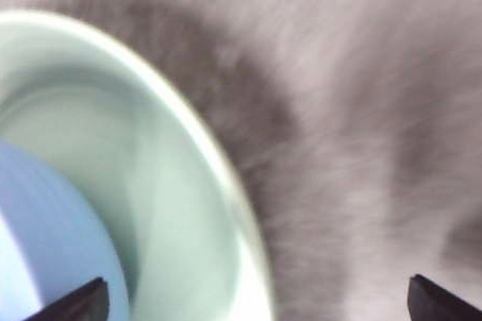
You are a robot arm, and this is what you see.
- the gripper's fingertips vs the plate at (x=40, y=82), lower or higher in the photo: Lower.
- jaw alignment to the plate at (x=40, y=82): Left by 9 cm, up by 4 cm.
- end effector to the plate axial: 9 cm.
